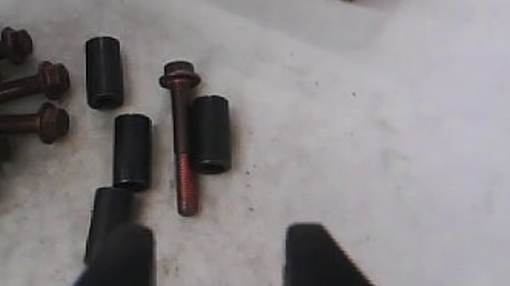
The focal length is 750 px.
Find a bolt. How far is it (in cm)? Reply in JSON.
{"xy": [180, 79], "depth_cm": 36.5}
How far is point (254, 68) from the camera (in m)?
0.38
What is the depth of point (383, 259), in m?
0.33
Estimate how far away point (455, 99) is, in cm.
35.0
